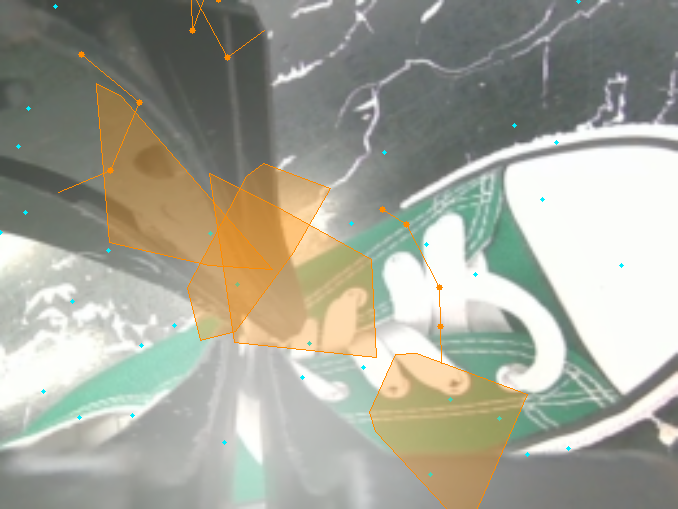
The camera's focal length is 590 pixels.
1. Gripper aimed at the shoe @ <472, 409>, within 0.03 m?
No
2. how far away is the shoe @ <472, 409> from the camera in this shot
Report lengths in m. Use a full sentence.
The camera's distance to the shoe @ <472, 409> comes out to 0.173 m.
